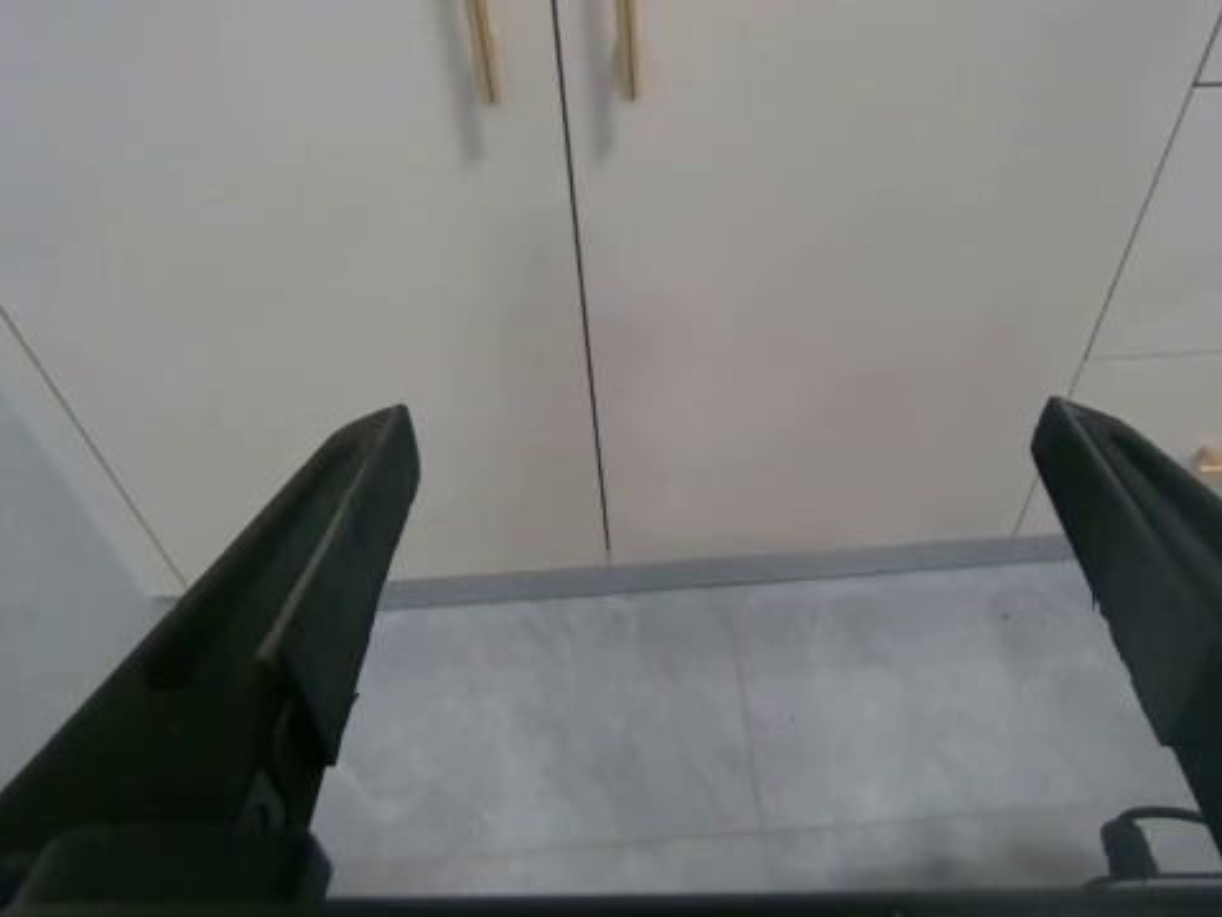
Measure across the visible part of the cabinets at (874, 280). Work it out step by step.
Physical span ≈ 40.9 cm
Edges: (586, 280), (1108, 280)
Span in the image = 1108 − 586 = 522 px
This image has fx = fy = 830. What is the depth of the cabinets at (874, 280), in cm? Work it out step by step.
Depth = focal length × physical span ÷ span in the image = 830 × 40.9 ÷ 522 = 65.0 cm
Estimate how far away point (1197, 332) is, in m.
0.702
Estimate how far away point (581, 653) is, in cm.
90.5
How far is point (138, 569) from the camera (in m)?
0.771
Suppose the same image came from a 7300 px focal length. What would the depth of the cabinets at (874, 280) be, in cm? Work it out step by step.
Depth = focal length × physical span ÷ span in the image = 7300 × 40.9 ÷ 522 = 572.0 cm
